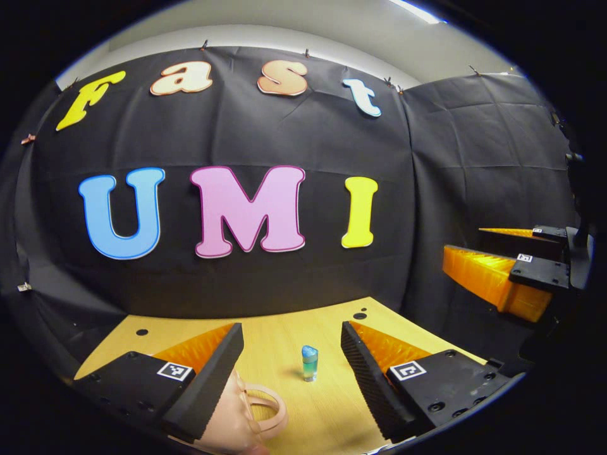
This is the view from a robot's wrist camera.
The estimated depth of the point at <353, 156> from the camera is 69.1 cm.
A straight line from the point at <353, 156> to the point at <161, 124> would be 69.2 cm long.
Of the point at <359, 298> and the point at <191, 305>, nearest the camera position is the point at <191, 305>.
